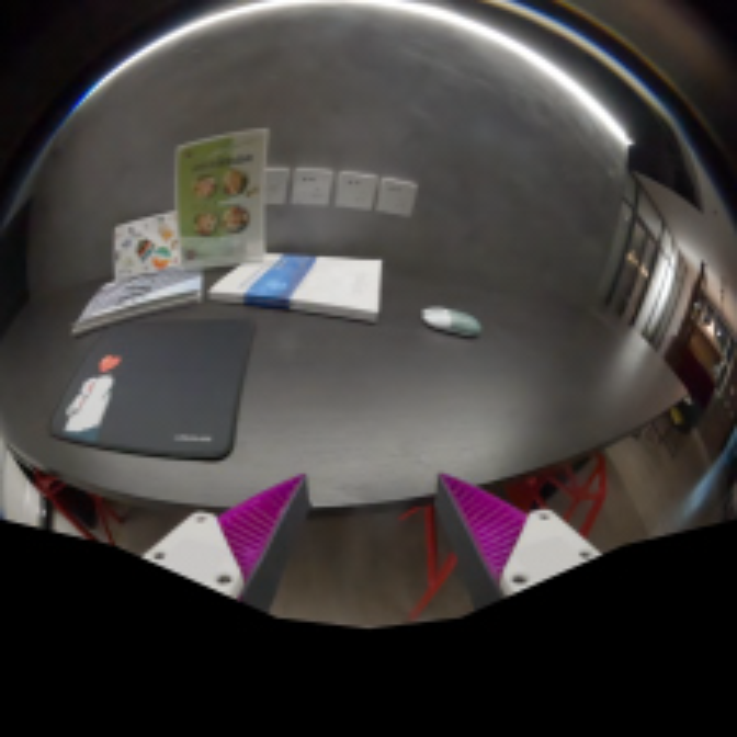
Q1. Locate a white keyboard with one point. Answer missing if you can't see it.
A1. missing

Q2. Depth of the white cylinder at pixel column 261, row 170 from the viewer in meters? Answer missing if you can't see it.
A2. missing

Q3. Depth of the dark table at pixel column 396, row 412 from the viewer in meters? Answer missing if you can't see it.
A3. 0.314 m

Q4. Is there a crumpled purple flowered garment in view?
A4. no

